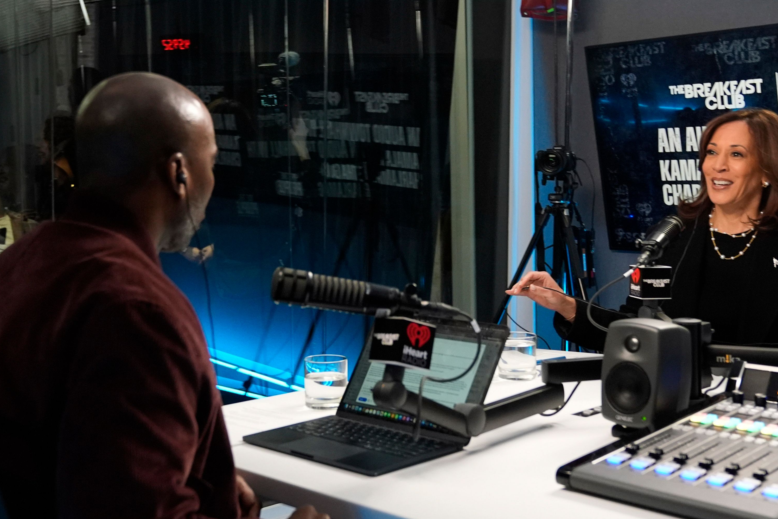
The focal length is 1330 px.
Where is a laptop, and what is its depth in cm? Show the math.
Position in the image: (392, 428)
Edges: (254, 444), (508, 334)
Size in the image = √((508 - 254)² + (444 - 334)²) = 277 px
Physical size ≈ 45.4 cm
Distance = focal length · physical size / size in the image = 1330 · 45.4 / 277 = 218.0 cm
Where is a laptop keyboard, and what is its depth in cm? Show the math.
Position in the image: (370, 437)
Edges: (292, 425), (452, 447)
Size in the image = √((452 - 292)² + (447 - 425)²) = 162 px
Physical size ≈ 26.2 cm
Distance = focal length · physical size / size in the image = 1330 · 26.2 / 162 = 215.1 cm
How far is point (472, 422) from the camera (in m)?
2.070
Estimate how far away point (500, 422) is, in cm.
217.0
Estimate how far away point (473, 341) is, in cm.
221.9
